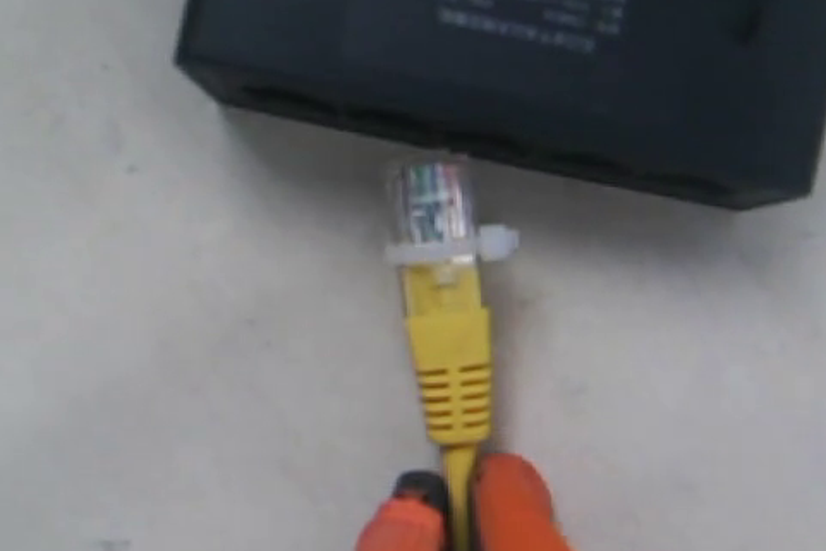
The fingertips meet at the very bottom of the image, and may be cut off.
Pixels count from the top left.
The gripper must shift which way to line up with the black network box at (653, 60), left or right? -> right
